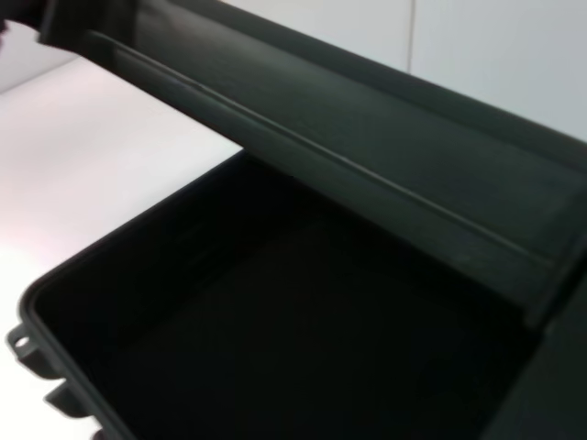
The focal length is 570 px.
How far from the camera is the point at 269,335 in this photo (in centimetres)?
34.7

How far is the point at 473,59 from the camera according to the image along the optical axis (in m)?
0.474

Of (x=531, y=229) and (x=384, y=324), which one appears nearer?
(x=531, y=229)

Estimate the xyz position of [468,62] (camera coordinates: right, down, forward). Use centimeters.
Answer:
(15.8, -12.7, 47.9)

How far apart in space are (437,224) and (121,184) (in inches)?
16.61

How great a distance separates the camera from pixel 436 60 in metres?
0.497

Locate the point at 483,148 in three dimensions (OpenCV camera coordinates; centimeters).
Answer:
(3.6, -1.2, 10.1)

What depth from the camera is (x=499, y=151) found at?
0.328 feet

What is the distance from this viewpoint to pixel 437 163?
0.106 meters

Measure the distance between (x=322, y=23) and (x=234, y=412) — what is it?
1.253 feet

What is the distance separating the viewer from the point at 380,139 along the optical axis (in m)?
0.113

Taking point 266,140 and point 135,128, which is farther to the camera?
point 135,128

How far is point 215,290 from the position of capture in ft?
1.207

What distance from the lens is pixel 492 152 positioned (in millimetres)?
101

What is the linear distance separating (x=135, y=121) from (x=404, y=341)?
346mm

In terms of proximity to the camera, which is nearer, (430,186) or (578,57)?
(430,186)

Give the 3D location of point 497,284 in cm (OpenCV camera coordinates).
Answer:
(3.8, 1.2, 9.9)

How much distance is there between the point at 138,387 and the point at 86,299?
0.207ft

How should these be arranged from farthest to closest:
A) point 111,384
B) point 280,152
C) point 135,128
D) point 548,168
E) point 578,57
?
point 135,128 > point 578,57 > point 111,384 > point 280,152 > point 548,168

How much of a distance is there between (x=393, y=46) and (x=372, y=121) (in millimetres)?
433

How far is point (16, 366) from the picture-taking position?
364 millimetres

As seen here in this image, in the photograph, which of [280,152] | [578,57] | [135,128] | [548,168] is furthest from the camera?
[135,128]

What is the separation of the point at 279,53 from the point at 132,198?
375 mm
